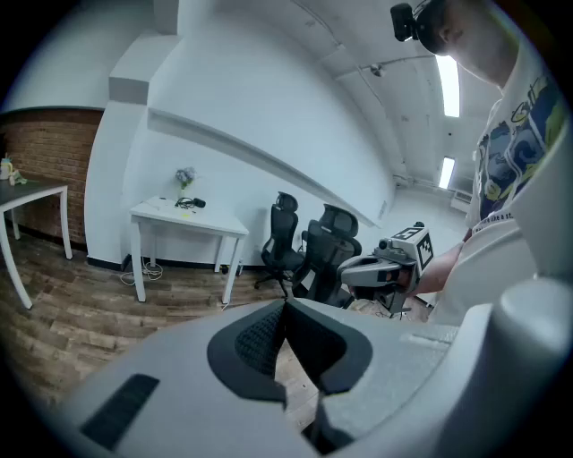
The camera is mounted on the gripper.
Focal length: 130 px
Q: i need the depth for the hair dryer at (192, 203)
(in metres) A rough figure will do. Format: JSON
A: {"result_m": 1.1}
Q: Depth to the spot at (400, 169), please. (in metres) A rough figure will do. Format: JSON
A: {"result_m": 3.0}
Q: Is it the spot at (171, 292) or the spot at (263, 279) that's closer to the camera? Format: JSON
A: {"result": "spot at (171, 292)"}
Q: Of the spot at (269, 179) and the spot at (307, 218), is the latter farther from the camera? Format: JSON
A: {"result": true}
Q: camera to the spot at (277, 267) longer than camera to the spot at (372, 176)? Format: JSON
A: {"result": false}
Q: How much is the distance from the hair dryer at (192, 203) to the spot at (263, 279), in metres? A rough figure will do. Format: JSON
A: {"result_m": 1.2}
